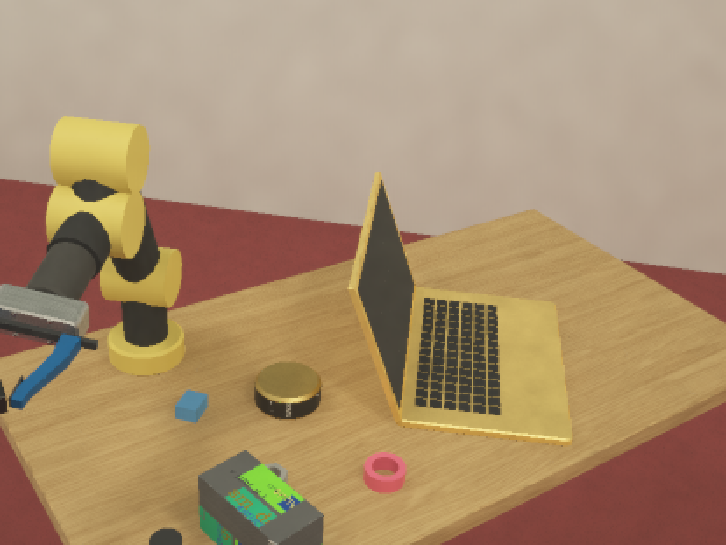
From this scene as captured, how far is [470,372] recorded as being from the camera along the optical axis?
1.28m

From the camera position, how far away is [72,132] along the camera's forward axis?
3.280 feet

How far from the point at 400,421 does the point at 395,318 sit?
15.3 centimetres

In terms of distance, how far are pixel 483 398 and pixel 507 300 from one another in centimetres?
25.7

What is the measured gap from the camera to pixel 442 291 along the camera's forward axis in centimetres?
145.7

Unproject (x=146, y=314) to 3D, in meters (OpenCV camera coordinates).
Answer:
(-0.278, 0.055, 1.220)

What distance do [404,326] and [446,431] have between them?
0.612ft

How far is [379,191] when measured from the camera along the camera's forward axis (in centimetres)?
133.9

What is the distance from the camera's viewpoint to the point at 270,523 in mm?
933

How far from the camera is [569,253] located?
161.6cm

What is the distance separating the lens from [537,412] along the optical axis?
1.22 meters

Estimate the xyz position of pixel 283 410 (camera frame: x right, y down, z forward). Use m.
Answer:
(-0.099, 0.173, 1.177)

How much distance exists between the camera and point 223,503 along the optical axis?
0.96m

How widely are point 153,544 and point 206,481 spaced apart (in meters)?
0.12
